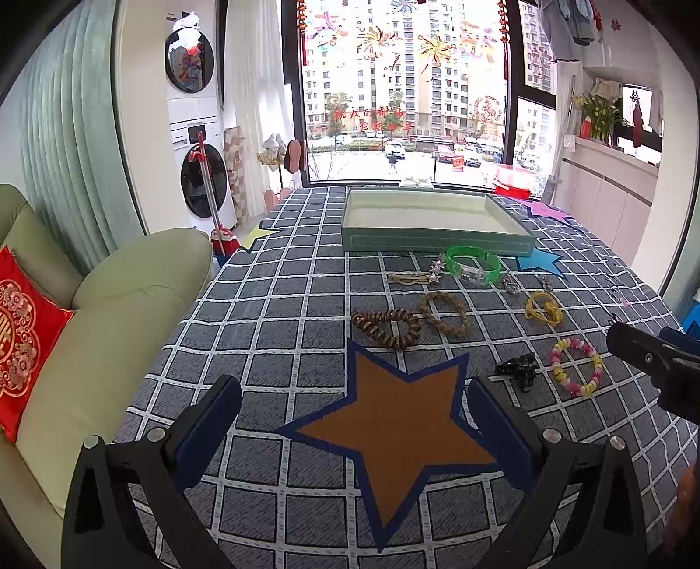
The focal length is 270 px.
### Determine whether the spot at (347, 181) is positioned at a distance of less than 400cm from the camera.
yep

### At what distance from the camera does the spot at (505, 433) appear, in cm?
Somewhere near 7cm.

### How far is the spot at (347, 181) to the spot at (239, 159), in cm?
Roughly 92cm.

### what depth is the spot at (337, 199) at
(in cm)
The spot at (337, 199) sits about 56cm away.

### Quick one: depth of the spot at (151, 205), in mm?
743mm or so.

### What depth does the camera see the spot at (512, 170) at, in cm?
Close to 160cm.

